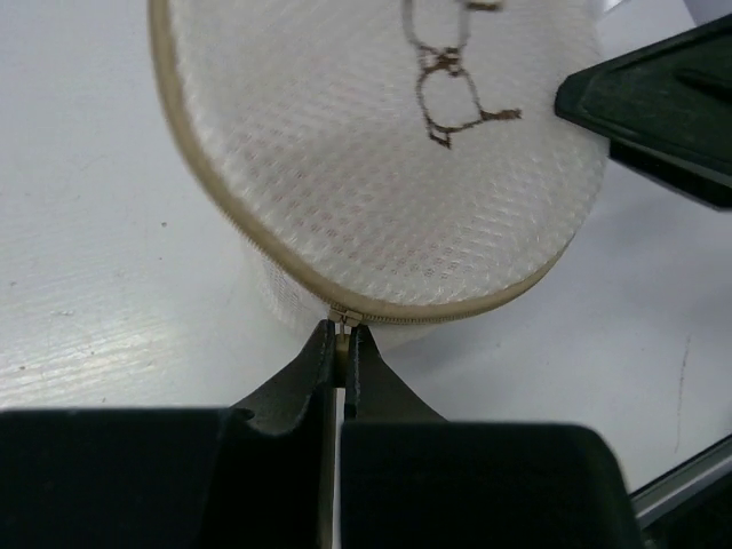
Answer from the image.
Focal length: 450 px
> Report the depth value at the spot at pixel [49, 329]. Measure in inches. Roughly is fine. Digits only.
10
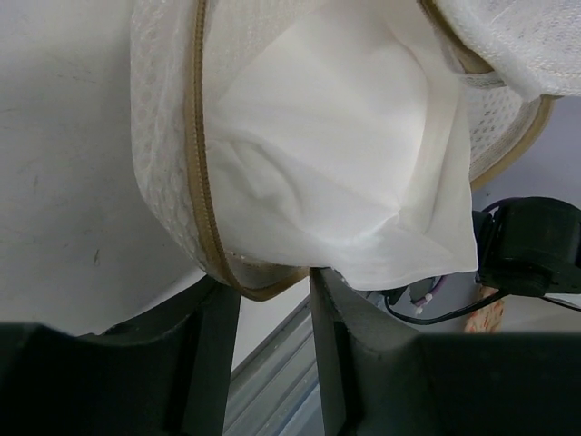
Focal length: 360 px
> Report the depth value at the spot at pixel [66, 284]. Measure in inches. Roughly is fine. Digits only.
5
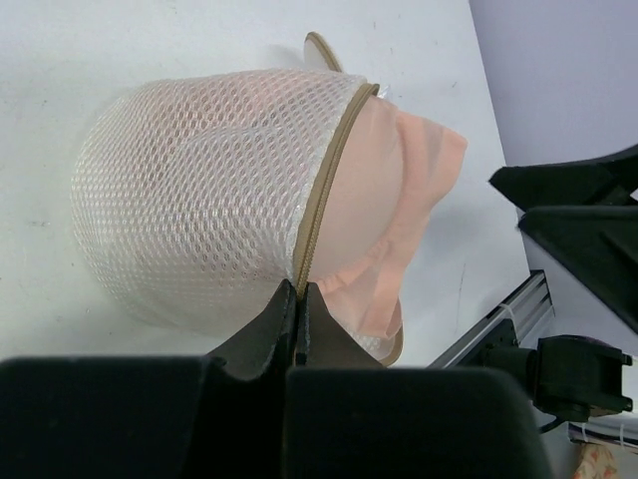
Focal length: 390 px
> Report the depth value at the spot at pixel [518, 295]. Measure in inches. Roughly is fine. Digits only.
25
